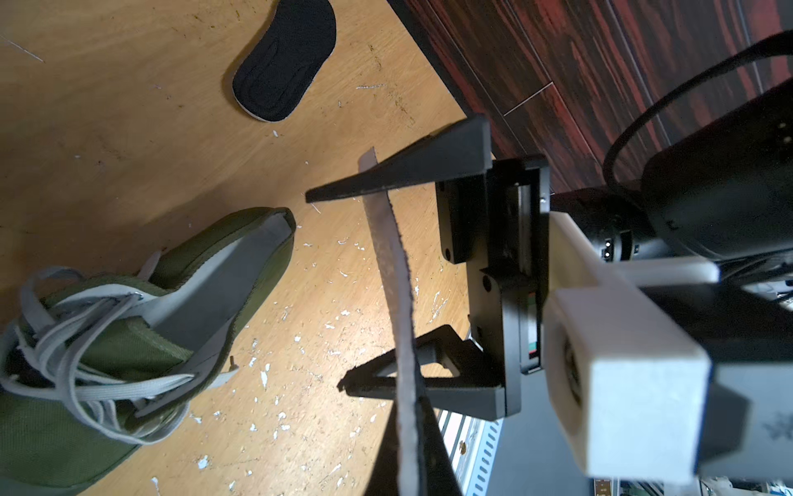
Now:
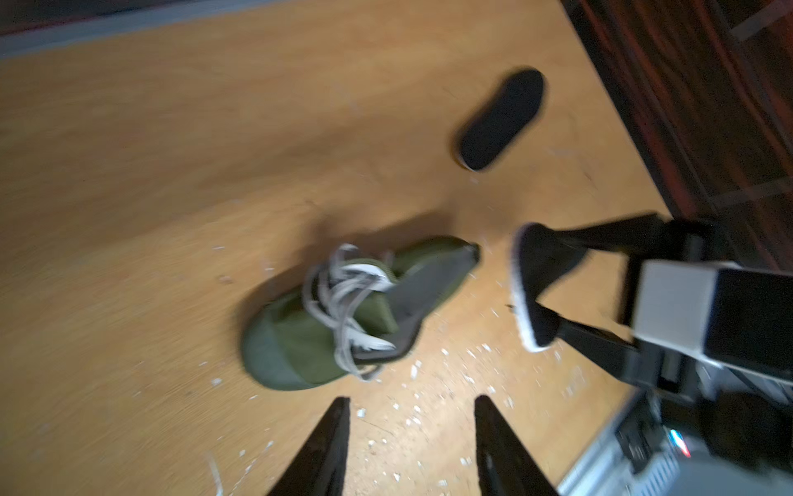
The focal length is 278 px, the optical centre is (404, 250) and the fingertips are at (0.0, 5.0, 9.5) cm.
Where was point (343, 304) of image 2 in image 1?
[62, 361]
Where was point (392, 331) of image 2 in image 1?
[183, 357]
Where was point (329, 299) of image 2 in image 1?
[38, 363]
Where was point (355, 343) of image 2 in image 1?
[133, 398]
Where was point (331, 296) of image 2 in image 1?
[39, 358]
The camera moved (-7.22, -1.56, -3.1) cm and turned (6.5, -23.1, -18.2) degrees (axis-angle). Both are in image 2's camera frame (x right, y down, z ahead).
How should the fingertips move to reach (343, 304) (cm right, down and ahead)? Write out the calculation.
Same point in image 1: (62, 361)
Lens distortion: small
Without the rotation = (62, 361) rotated by (-6.5, 23.1, 18.2) degrees = (237, 290)
Parallax in x = 237 - 343 = -106 px
Pixels from centre = 237 - 404 = -167 px
Depth = (focal length * move right - pixels from centre * move ahead) / parallax = (278 * (-7.22) - (-167) * (-3.1)) / (-106) = (-2007.16 - 517.7) / (-106) = -2524.86 / (-106) = 23.8 cm
Right of the camera: about -5.3 cm
Down from the camera: about 4.4 cm
From the fingertips = (right, down, depth) - fingertips = (-5.3, 4.4, 23.8) - (0.0, 5.0, 9.5) = (-5.3, -0.6, 14.3) cm
Is that point where the fingertips would close? no
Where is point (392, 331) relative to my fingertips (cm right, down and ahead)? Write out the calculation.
Same point in image 1: (183, 357)
Lens distortion: small
Without the rotation = (183, 357) rotated by (-6.5, 23.1, 18.2) degrees = (301, 321)
Parallax in x = 301 - 392 = -91 px
Pixels from centre = 301 - 404 = -103 px
Depth = (focal length * move right - pixels from centre * move ahead) / parallax = (278 * (-7.22) - (-103) * (-3.1)) / (-91) = (-2007.16 - 319.3) / (-91) = -2326.46 / (-91) = 25.6 cm
Right of the camera: about -1.0 cm
Down from the camera: about 7.0 cm
From the fingertips = (right, down, depth) - fingertips = (-1.0, 7.0, 25.6) - (0.0, 5.0, 9.5) = (-1.0, 2.0, 16.1) cm
Is that point where the fingertips would close? no
